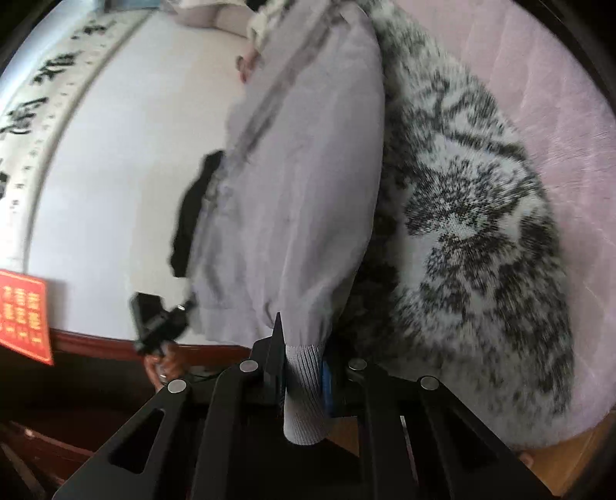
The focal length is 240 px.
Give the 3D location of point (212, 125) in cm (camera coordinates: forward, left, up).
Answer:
(79.1, 37.4, 54.3)

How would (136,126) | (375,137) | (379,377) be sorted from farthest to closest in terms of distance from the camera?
(136,126) → (375,137) → (379,377)

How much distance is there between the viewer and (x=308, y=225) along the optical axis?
108 millimetres

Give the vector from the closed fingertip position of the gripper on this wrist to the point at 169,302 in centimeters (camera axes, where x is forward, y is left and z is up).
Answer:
(59.7, 48.0, -11.3)

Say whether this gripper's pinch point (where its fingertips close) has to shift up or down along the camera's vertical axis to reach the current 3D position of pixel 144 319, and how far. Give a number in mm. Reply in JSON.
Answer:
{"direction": "down", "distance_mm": 87}

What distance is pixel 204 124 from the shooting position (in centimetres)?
77.8

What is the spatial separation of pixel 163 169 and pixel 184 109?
289 millimetres

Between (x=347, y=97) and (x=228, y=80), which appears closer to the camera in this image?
(x=347, y=97)

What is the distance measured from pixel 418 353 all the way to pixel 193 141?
3.173ft

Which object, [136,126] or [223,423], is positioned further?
[136,126]

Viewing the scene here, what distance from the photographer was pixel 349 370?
8.1 cm

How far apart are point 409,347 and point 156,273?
2.732ft

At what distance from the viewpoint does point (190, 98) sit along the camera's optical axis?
74.7cm

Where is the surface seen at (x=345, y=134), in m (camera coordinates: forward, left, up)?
(0.109, -0.021, 0.065)

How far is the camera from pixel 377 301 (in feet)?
0.439

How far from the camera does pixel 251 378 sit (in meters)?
0.076

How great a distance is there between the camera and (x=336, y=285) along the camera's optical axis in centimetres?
10.2

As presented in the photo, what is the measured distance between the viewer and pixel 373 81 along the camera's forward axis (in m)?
0.107

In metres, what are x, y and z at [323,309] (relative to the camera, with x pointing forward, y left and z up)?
(0.099, -0.008, -0.021)

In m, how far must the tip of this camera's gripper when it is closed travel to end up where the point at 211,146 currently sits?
0.893

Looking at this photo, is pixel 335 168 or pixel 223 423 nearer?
pixel 223 423

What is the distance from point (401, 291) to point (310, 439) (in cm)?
9.3

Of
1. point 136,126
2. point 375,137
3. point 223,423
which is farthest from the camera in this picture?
point 136,126

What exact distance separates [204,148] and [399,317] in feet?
3.011

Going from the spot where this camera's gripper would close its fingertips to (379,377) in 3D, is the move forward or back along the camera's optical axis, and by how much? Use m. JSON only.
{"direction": "back", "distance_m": 0.056}

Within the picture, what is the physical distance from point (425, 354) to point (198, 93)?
1142 mm

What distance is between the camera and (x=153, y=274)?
27.86 inches
